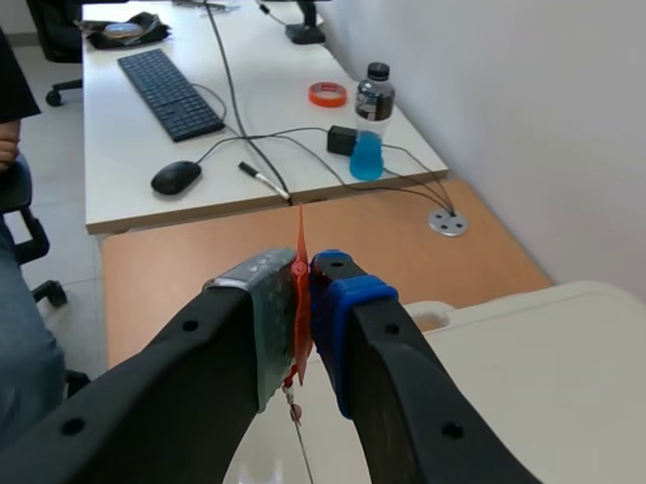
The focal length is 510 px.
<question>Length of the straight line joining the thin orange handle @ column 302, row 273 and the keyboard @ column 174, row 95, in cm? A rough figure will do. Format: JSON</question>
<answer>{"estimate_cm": 116}</answer>
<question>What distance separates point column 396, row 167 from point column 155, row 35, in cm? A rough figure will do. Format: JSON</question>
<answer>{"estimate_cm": 81}</answer>
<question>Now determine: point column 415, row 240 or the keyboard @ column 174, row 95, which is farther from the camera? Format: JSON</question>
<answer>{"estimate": "keyboard @ column 174, row 95"}</answer>
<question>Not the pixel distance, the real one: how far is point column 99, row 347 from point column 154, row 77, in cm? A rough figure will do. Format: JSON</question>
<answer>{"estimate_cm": 81}</answer>
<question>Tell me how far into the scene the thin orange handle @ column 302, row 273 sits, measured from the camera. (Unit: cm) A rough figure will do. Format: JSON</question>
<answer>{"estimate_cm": 12}</answer>
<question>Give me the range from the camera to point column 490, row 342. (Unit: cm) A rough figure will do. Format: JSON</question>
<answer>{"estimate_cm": 48}</answer>
